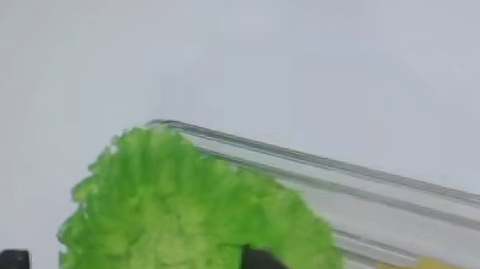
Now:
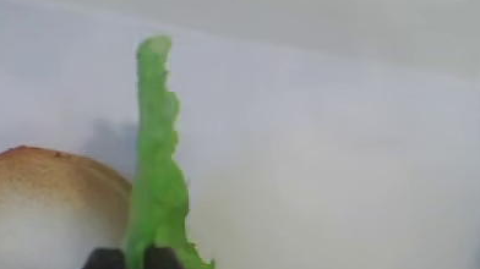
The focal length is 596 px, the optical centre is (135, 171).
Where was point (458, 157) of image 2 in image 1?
out of view
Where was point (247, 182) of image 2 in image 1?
out of view
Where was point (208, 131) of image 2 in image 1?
out of view
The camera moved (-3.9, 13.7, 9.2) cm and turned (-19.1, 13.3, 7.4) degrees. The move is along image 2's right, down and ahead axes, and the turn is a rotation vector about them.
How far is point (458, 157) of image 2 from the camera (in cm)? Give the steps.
In image 1: out of view, so can't triangulate
Depth ~ 19.7 cm
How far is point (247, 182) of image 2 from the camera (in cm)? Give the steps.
In image 1: out of view, so can't triangulate
Depth ~ 21.0 cm
